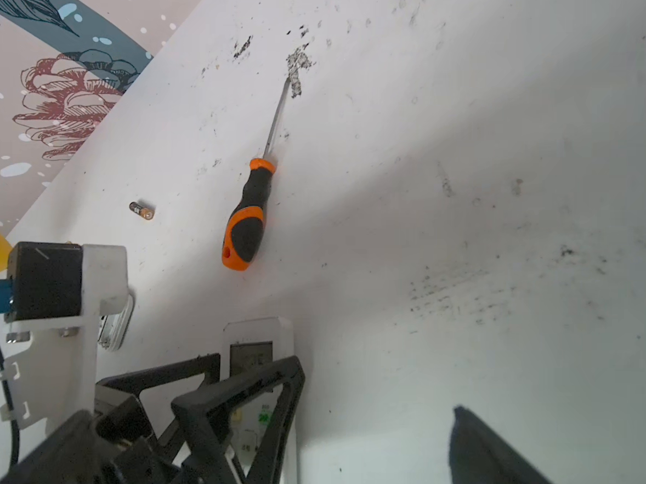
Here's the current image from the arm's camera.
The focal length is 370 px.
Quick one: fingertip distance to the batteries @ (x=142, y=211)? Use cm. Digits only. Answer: 33.5
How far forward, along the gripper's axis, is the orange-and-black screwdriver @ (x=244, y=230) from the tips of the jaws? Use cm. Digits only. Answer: 16.8
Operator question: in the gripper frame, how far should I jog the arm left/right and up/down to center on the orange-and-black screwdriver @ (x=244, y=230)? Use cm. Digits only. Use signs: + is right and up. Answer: [-1.8, -3.8]
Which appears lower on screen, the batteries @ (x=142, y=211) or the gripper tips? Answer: the gripper tips
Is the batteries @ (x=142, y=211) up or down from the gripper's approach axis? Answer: down
